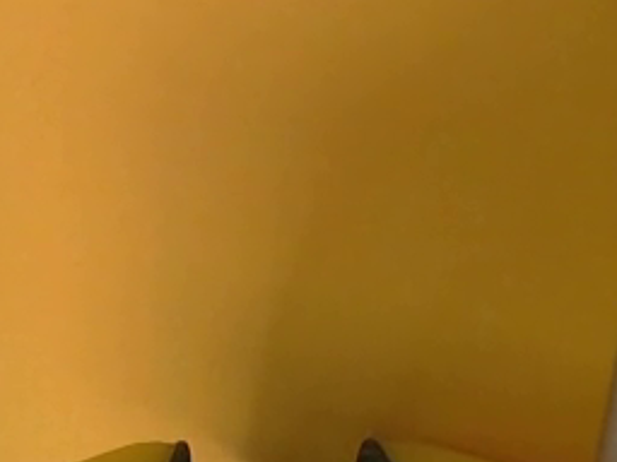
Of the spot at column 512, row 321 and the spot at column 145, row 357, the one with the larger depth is the spot at column 145, row 357.
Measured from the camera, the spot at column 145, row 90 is 10.1 centimetres away.
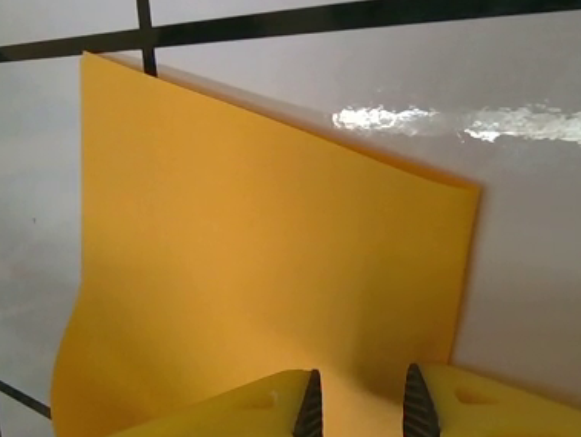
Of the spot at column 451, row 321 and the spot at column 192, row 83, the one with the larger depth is the spot at column 192, row 83.
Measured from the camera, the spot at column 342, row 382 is 10.5 centimetres away.
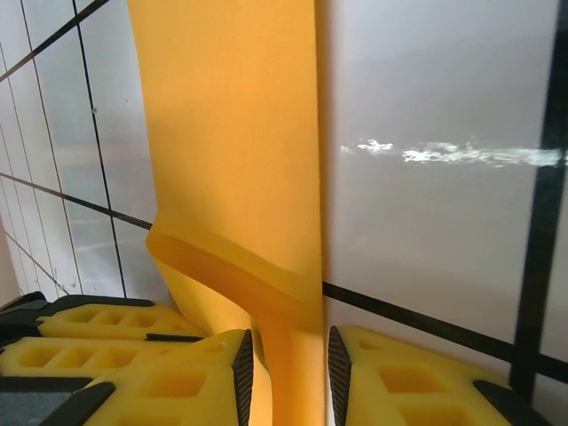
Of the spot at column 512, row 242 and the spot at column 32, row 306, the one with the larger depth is the spot at column 32, row 306.
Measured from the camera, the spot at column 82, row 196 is 23.1 centimetres away.
